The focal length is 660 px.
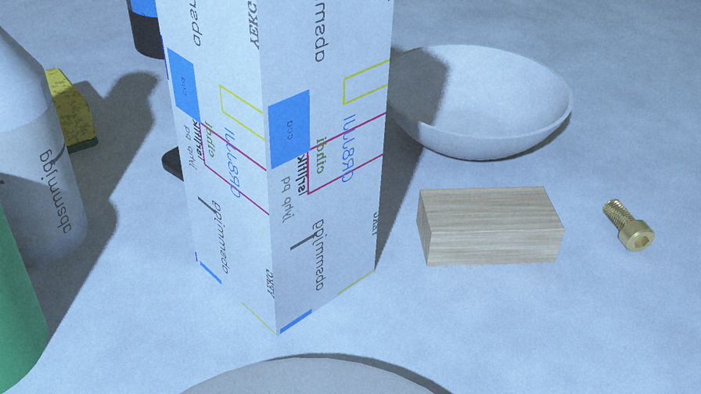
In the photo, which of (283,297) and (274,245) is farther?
(283,297)

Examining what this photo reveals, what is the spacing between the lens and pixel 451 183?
46.1 cm

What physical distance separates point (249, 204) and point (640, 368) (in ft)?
0.711

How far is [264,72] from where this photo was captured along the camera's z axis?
0.254 metres

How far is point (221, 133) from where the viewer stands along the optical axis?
298 millimetres

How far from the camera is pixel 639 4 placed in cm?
73.0

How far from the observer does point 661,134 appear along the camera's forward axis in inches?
20.47

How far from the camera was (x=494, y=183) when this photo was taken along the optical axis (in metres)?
0.462

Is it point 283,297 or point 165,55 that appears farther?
point 283,297

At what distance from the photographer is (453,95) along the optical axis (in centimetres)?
53.9

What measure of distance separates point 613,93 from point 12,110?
0.465m

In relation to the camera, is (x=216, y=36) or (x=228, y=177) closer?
(x=216, y=36)

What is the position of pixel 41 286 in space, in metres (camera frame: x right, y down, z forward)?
(-0.175, 0.051, 0.373)

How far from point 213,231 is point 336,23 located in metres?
0.140

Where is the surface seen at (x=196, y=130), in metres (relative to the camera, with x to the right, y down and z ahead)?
(-0.074, -0.032, 0.317)

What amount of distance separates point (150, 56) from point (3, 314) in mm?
345

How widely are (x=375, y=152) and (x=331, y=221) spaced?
0.041 meters

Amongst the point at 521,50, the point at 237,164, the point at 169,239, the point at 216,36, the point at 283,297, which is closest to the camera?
the point at 216,36

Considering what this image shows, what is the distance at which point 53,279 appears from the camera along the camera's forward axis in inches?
14.87

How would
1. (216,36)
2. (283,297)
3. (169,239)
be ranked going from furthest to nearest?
1. (169,239)
2. (283,297)
3. (216,36)

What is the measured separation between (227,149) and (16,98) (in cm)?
11.6

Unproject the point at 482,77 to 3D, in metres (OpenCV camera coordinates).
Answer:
(0.108, -0.098, 0.540)

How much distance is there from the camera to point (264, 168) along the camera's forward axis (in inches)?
11.12
